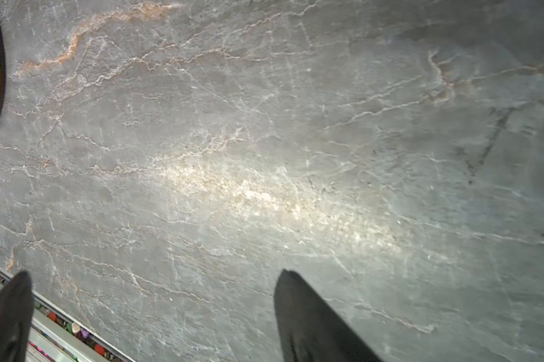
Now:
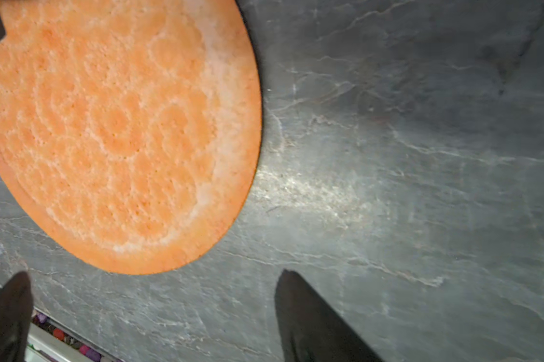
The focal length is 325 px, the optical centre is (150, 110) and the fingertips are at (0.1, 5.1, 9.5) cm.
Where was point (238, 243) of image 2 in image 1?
[262, 283]
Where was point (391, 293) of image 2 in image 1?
[391, 335]
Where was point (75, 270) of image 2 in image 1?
[119, 294]
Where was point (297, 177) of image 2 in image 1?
[311, 233]
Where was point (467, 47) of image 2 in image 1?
[442, 146]
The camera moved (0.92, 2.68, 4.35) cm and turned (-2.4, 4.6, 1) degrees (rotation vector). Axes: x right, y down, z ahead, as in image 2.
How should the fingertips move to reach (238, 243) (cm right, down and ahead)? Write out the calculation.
Match in image 1: (262, 283)
Lens distortion: small, but non-square pixels can throw off triangulation
Depth ≈ 17.4 cm
Right of the camera ≈ 4.7 cm
Down from the camera ≈ 6.7 cm
Offset = (right, down, depth) − fingertips = (4.7, 6.7, 17.4) − (0.1, 5.1, 9.5) = (4.6, 1.6, 7.9) cm
If I closed now, would that point be between the fingertips? no
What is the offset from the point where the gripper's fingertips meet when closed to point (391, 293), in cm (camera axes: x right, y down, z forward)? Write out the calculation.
Match in image 1: (391, 335)
Lens distortion: small
Without the rotation = (391, 335) rotated by (2.4, -4.6, -1) degrees = (351, 301)
Parallax in x = 351 − 391 = -40 px
Pixels from centre = 351 − 150 = 201 px
Depth = (focal length × move right − pixels from centre × move ahead) ÷ parallax = (325 × 0.92 − 201 × 4.35) ÷ (-40) = (299 − 874.35) ÷ (-40) = -575.35 ÷ (-40) = 14.4 cm
Right of the camera ≈ 10.7 cm
Down from the camera ≈ 7.6 cm
Offset = (right, down, depth) − fingertips = (10.7, 7.6, 14.4) − (0.1, 5.1, 9.5) = (10.6, 2.5, 4.9) cm
If I closed now, would that point be between the fingertips? no
